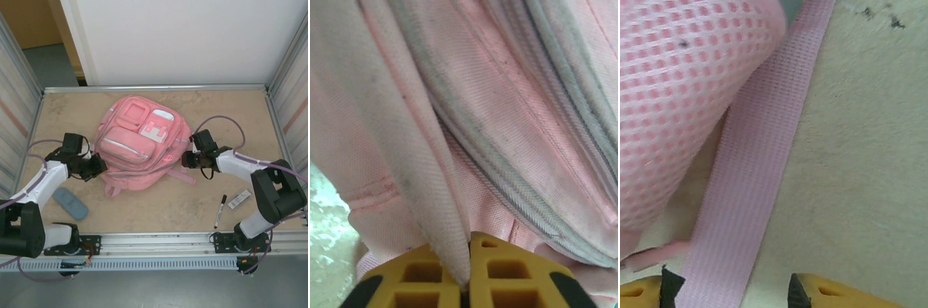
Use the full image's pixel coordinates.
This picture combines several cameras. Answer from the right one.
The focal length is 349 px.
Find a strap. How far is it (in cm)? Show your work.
Location: (750, 220)
Opposite edges: (716, 155), (782, 175)
Size in pixels = √((782 − 716)² + (175 − 155)²) = 69 px
Actual size ≈ 2.5 cm
Depth = focal length × actual size ÷ size in pixels = 349 × 2.5 ÷ 69 = 12.6 cm
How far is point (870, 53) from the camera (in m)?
0.116
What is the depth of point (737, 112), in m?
0.128
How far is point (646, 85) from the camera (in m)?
0.082
